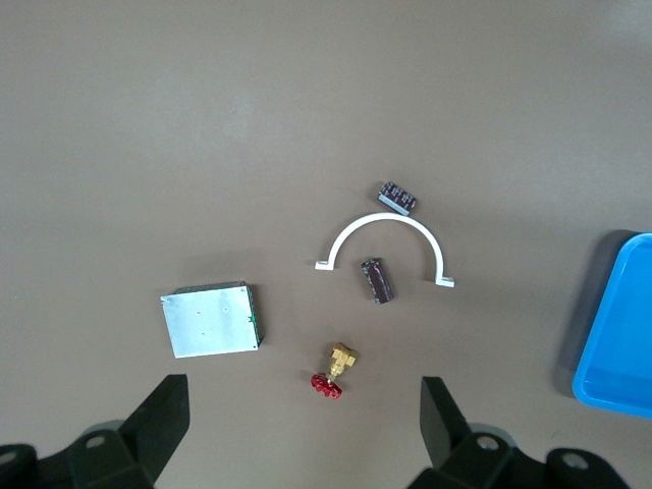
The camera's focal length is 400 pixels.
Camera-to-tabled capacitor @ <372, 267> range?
Roughly 21.8 in.
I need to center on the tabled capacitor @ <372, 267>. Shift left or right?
Right.
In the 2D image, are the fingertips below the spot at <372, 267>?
Yes.
